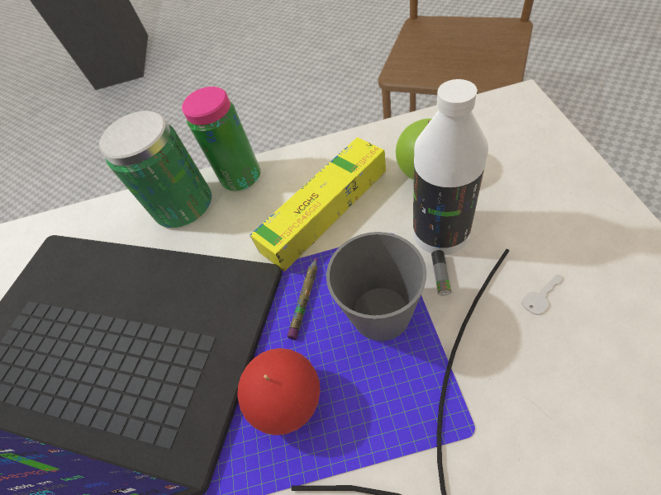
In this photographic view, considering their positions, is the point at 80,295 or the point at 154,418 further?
the point at 80,295

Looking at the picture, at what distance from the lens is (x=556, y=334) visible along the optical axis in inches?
15.36

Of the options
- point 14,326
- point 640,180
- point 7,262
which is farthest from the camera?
point 640,180

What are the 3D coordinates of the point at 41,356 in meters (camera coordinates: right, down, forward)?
(-0.325, 0.123, 0.452)

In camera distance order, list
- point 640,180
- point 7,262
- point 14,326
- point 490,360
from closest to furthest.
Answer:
point 490,360 < point 14,326 < point 7,262 < point 640,180

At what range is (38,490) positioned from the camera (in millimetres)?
273

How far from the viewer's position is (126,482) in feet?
1.074

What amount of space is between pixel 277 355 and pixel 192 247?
0.236 metres

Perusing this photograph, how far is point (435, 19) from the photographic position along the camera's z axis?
145.6 centimetres

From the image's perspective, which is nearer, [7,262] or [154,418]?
[154,418]

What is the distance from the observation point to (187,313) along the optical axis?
1.489 ft

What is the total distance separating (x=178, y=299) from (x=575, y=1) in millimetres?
2673

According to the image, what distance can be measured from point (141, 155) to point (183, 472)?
32.4 centimetres

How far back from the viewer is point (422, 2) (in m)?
2.420

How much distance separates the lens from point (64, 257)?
53.2cm

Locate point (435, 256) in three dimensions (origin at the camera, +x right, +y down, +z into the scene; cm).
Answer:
(11.6, 1.0, 44.4)

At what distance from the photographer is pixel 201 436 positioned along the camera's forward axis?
37.7 centimetres

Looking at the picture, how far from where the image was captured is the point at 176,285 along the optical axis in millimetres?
479

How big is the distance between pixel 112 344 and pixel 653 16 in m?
2.719

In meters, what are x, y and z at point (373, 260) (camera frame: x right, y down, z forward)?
(0.043, 0.013, 0.408)

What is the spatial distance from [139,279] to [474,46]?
130.4 centimetres

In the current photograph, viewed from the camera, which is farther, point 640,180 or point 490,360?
point 640,180

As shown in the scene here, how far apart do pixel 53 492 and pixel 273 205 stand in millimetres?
367
